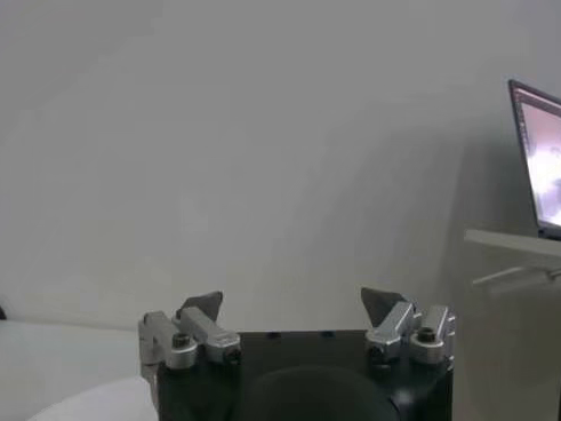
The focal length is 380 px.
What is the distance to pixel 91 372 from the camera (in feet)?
1.267

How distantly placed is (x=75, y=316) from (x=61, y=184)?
0.573 ft

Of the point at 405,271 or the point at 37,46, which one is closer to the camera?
the point at 37,46

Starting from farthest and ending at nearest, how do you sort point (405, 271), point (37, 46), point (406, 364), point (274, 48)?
point (405, 271) > point (274, 48) > point (37, 46) > point (406, 364)

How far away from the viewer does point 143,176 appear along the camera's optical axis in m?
0.515

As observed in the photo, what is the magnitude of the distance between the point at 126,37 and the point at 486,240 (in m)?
0.553

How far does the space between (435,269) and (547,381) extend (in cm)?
34.9

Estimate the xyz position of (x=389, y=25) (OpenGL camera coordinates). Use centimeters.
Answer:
(17.3, 29.4, -60.1)

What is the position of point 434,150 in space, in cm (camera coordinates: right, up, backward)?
(26.1, 10.1, -63.7)

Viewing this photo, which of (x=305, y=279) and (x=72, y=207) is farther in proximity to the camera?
(x=305, y=279)

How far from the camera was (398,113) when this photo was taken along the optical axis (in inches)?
24.23

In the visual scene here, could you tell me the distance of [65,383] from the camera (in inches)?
14.04

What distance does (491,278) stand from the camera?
1.712 ft

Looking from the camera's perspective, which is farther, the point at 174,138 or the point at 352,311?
the point at 352,311

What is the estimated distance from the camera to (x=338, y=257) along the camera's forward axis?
0.599 m

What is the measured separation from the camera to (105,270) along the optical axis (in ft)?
1.673

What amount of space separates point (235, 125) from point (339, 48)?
0.204 m

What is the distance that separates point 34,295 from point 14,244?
7.1cm

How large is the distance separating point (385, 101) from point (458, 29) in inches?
7.59

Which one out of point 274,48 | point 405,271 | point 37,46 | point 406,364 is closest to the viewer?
point 406,364

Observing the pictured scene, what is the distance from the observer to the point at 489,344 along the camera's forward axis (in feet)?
2.237

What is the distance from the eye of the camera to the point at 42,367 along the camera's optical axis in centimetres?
38.0

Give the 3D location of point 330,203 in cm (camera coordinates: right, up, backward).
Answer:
(7.9, 1.1, -59.1)
